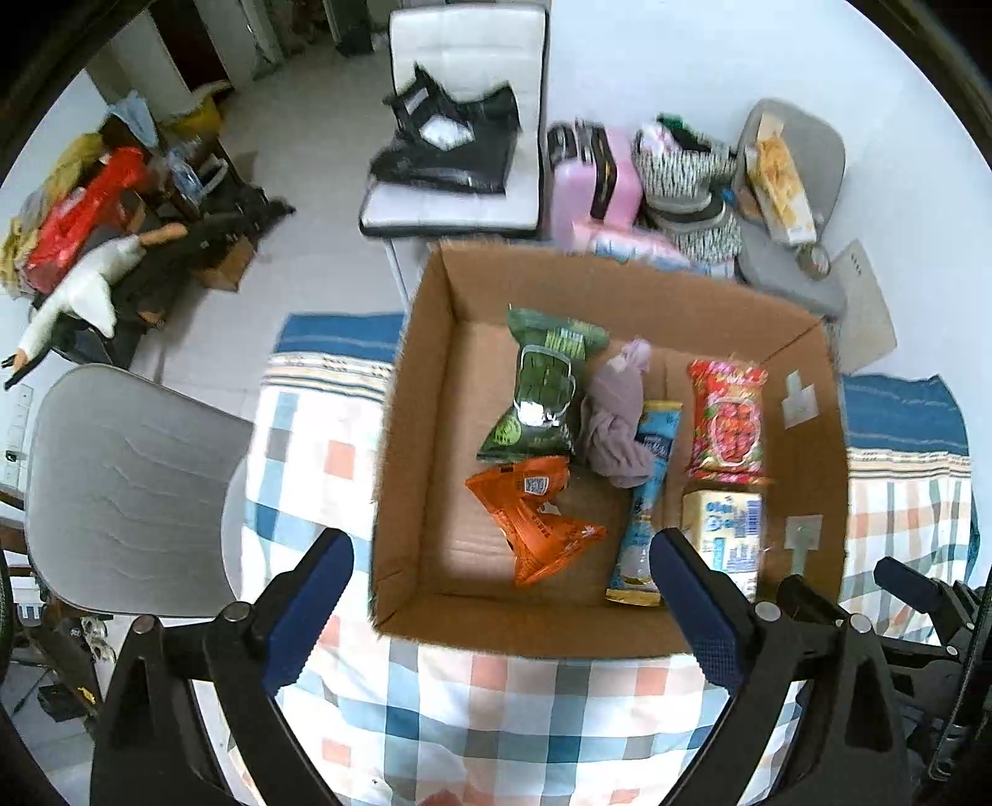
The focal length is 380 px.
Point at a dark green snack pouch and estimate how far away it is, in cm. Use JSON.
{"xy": [539, 423], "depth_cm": 26.2}
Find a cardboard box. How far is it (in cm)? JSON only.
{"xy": [225, 275], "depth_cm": 110.2}
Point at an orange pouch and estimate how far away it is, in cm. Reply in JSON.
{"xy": [545, 541], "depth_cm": 23.6}
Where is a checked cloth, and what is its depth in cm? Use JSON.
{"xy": [397, 723], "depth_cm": 23.1}
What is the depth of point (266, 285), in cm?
117.6
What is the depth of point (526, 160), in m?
0.782
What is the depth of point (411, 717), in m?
0.234
